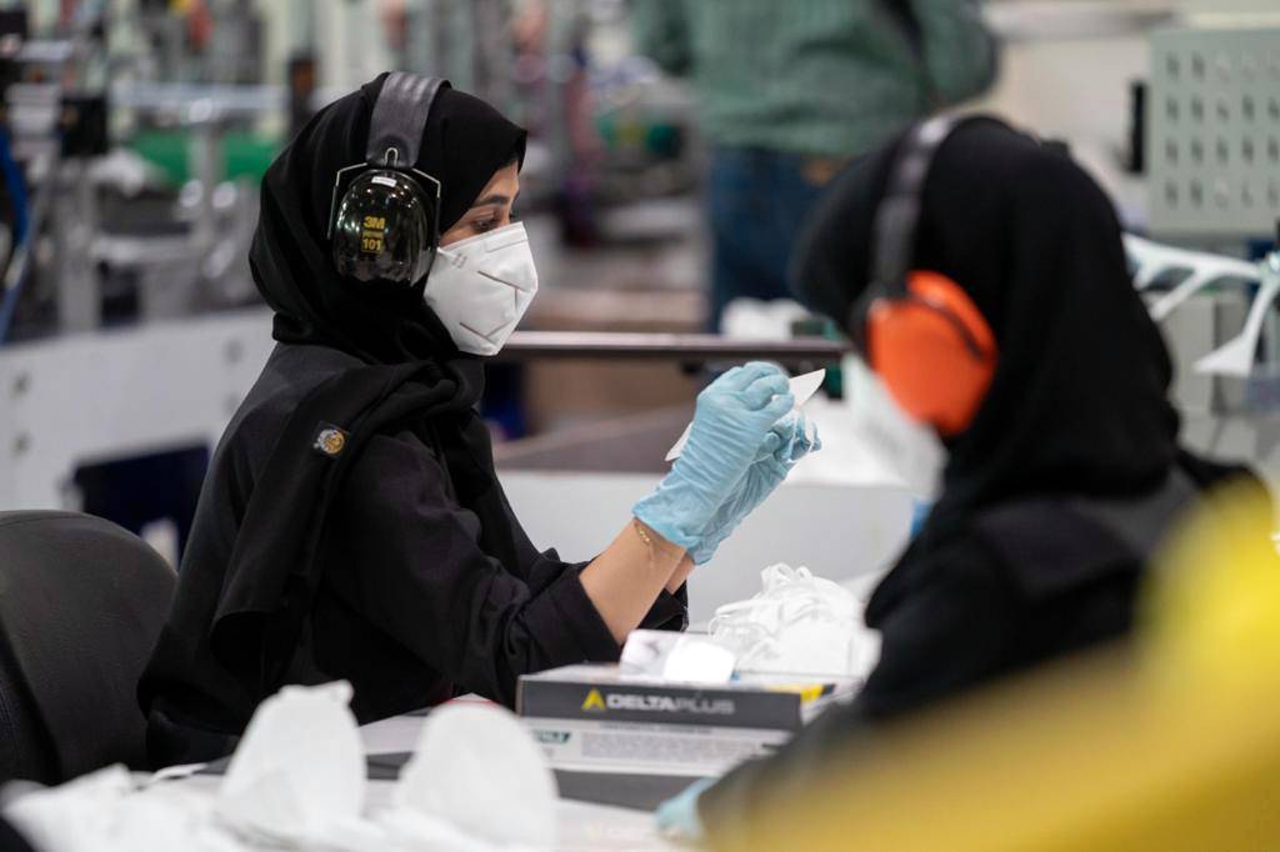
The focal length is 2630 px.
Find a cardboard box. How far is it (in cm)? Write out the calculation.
Location: (664, 720)
Edges: (524, 720), (851, 696)
Apparent span = √((851 − 524)² + (720 − 696)²) = 328 px
Real span ≈ 24.4 cm
Depth = focal length × real span / apparent span = 2630 × 24.4 / 328 = 195.6 cm
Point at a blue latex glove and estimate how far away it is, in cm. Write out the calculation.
Location: (716, 450)
Edges: (661, 536), (774, 365)
Apparent span = √((774 − 661)² + (536 − 365)²) = 205 px
Real span ≈ 16.9 cm
Depth = focal length × real span / apparent span = 2630 × 16.9 / 205 = 216.8 cm
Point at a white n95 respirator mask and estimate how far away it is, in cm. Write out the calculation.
Location: (483, 287)
Edges: (459, 349), (513, 222)
Apparent span = √((513 − 459)² + (349 − 222)²) = 138 px
Real span ≈ 12.2 cm
Depth = focal length × real span / apparent span = 2630 × 12.2 / 138 = 232.5 cm
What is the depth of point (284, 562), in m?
2.215
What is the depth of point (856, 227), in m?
1.819
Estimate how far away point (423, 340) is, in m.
2.370
